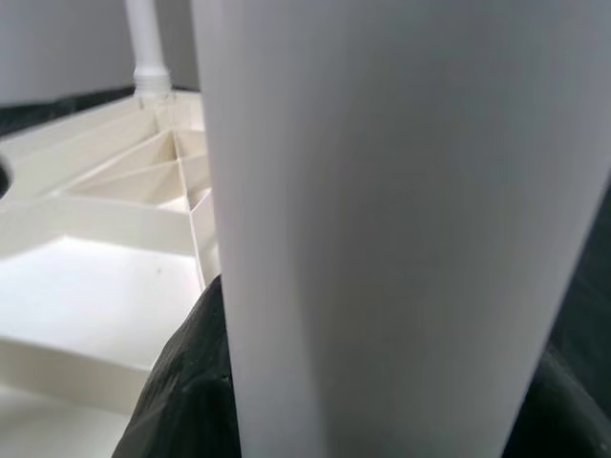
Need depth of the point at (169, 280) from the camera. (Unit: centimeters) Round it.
24 centimeters
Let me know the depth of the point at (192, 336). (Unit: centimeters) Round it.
6 centimeters
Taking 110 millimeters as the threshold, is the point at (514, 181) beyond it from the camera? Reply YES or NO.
NO
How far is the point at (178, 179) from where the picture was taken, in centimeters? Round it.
35 centimeters
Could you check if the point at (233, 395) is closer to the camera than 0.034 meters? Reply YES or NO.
NO
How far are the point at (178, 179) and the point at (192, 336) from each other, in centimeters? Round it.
30 centimeters
